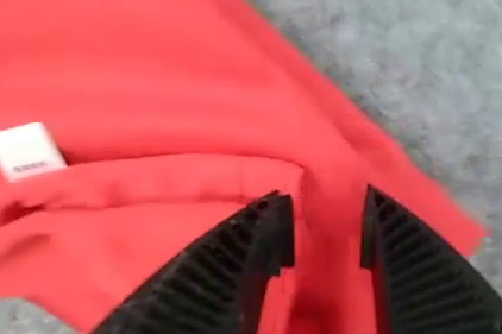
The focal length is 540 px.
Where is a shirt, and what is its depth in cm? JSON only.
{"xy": [131, 130], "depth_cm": 15.3}
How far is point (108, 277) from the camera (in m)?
0.165
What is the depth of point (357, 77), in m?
0.175
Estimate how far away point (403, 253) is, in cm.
11.1
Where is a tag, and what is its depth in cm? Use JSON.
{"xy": [26, 150], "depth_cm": 15.7}
